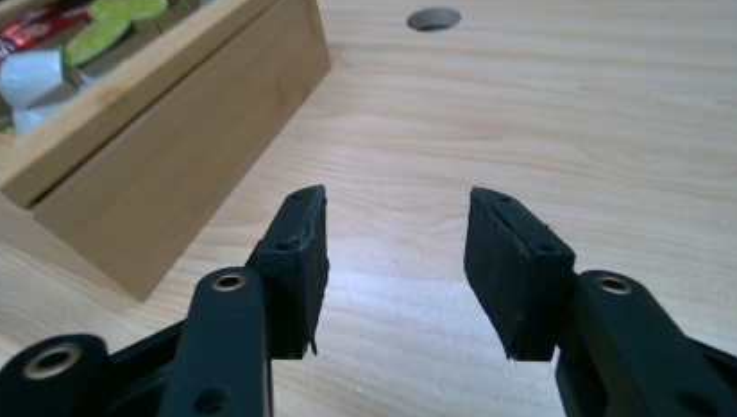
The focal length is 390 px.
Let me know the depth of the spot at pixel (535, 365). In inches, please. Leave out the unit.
6.1

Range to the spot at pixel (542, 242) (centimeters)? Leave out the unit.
7.7

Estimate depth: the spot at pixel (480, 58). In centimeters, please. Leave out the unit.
30.2

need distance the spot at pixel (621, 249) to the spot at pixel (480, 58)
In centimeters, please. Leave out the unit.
18.4

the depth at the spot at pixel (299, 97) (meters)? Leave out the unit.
0.292

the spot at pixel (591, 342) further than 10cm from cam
no

